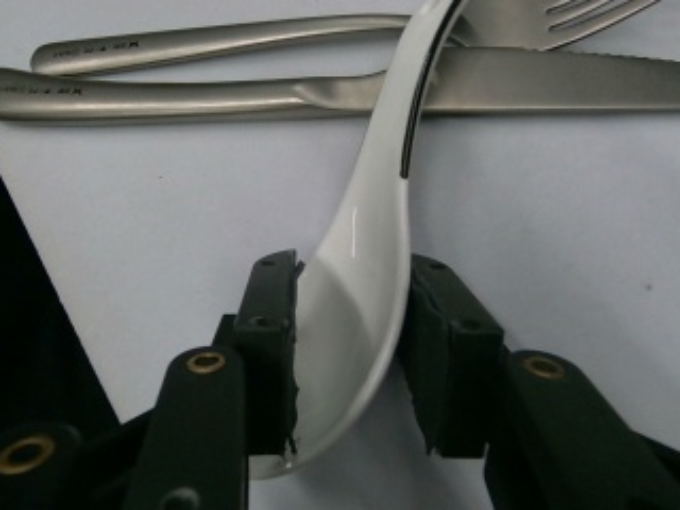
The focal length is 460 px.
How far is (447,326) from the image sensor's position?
7.1cm

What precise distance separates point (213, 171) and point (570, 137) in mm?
94

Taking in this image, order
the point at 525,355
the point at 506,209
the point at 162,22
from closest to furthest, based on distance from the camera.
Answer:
the point at 525,355 → the point at 506,209 → the point at 162,22

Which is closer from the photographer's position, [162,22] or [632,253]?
[632,253]

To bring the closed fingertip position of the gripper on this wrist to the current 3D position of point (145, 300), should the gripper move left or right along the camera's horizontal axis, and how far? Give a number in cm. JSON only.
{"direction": "left", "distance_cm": 5.0}

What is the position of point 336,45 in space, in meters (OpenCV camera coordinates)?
(-0.001, -0.062, 0.137)

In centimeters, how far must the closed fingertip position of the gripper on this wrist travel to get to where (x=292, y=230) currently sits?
1.9

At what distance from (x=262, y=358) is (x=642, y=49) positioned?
0.426ft

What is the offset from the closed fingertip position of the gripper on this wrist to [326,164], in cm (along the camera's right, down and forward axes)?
(-0.3, -3.1, 1.2)

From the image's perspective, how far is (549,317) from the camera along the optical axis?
0.109 metres

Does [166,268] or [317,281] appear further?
[166,268]

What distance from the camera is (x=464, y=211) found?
0.118 m

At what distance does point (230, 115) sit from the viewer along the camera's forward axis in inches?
5.11

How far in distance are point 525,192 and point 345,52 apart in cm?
6.5

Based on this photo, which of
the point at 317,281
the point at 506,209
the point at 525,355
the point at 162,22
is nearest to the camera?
the point at 525,355

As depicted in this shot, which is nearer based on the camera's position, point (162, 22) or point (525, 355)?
point (525, 355)

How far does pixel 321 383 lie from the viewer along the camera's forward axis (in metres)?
0.089

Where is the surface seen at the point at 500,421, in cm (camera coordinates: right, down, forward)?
(2.3, 2.4, 6.8)

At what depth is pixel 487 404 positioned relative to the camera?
7.1 centimetres

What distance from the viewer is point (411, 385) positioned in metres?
0.083

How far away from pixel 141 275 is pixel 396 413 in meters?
0.073

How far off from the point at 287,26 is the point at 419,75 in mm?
62

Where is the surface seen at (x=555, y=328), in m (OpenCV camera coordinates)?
(0.048, 0.017, 0.108)

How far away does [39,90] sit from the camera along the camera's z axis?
133mm

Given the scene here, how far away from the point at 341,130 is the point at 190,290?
0.059 m

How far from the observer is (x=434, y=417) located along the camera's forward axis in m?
0.074

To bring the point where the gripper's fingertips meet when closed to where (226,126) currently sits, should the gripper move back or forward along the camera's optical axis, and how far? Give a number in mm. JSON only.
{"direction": "forward", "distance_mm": 19}
